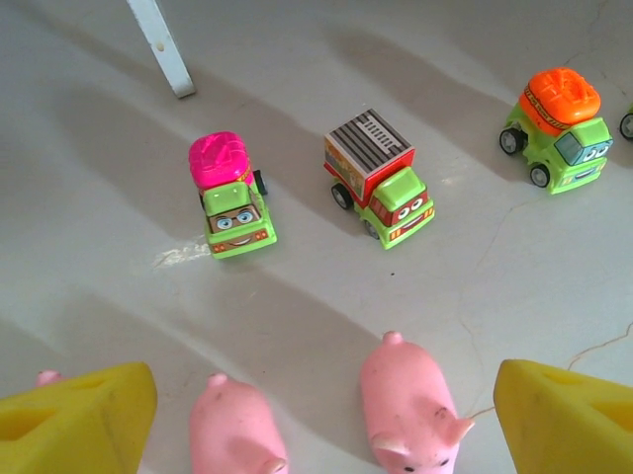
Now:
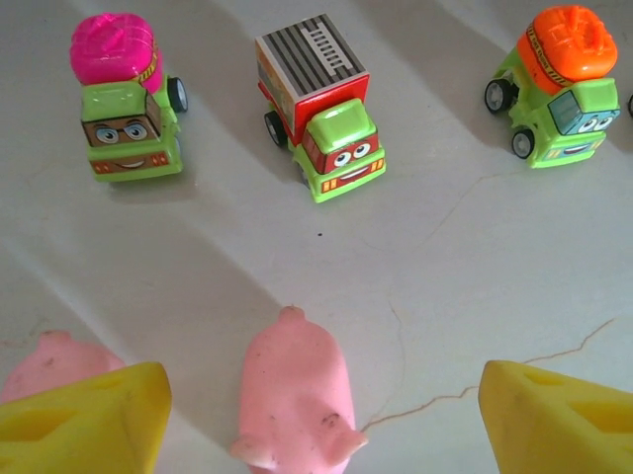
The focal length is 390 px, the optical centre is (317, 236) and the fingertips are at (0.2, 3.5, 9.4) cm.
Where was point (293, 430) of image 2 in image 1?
[415, 423]
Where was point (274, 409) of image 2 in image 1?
[397, 410]
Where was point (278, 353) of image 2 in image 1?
[389, 367]
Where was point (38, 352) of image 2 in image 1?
[209, 389]
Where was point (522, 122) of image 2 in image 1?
[536, 160]
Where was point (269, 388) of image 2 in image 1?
[389, 395]
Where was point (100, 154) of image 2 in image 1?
[219, 238]
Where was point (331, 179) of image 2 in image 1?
[396, 229]
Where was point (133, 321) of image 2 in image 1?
[259, 363]
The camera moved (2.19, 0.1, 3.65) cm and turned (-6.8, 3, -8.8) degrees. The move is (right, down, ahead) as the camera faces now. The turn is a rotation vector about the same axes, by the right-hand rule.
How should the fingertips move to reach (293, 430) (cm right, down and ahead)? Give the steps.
Same point in image 1: (415, 423)
Lens distortion: small
Corrected for the turn = (415, 423) rotated by (6.8, -3, 8.8) degrees = (365, 378)
Shift in x = 365 - 293 = 72 px
Pixels from centre = 365 - 317 = 48 px
Depth = (focal length × move right - pixels from centre × move ahead) / shift = (390 × 2.19 - 48 × 3.65) / 72 = (854.1 - 175.2) / 72 = 678.9 / 72 = 9.4 cm
Right of the camera = (x - centre x) × depth / focal length = (293 - 317) × 9.4 / 390 = -0.6 cm
Down from the camera = (y - centre y) × depth / focal length = (430 - 236) × 9.4 / 390 = 4.7 cm
Offset = (right, down, depth) - fingertips = (-0.6, 4.7, 9.4) - (0.2, 3.5, 9.4) = (-0.8, 1.2, 0.0) cm
Between the fingers? maybe
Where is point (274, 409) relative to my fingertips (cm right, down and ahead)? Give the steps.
Same point in image 1: (397, 410)
Lens distortion: small
Corrected for the turn = (397, 410) rotated by (6.8, -3, 8.8) degrees = (350, 364)
Shift in x = 350 - 274 = 76 px
Pixels from centre = 350 - 317 = 33 px
Depth = (focal length × move right - pixels from centre × move ahead) / shift = (390 × 2.19 - 33 × 3.65) / 76 = (854.1 - 120.45) / 76 = 733.65 / 76 = 9.7 cm
Right of the camera = (x - centre x) × depth / focal length = (274 - 317) × 9.7 / 390 = -1.1 cm
Down from the camera = (y - centre y) × depth / focal length = (409 - 236) × 9.7 / 390 = 4.3 cm
Offset = (right, down, depth) - fingertips = (-1.1, 4.3, 9.7) - (0.2, 3.5, 9.4) = (-1.3, 0.8, 0.3) cm
Between the fingers? yes
